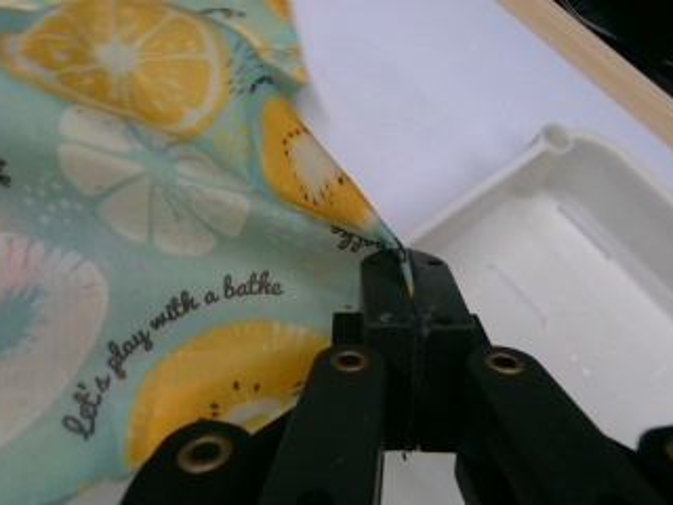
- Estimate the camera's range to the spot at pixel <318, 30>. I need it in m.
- About 0.268 m
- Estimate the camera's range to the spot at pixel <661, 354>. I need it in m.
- About 0.201 m
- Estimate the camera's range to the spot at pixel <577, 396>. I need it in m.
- About 0.188 m
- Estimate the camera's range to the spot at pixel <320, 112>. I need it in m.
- About 0.240 m
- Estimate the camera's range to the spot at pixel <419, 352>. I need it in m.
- About 0.078 m
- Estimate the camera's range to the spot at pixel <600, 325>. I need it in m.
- About 0.204 m
